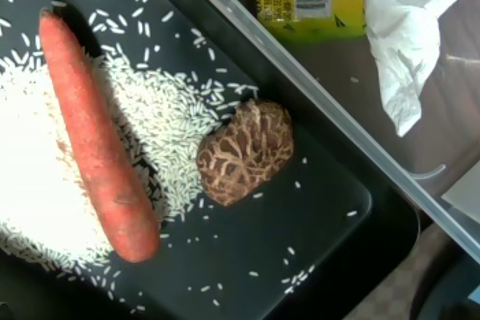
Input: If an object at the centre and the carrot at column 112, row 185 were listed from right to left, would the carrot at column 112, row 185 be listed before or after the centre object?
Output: after
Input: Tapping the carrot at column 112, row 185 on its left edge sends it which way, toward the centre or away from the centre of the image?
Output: toward the centre
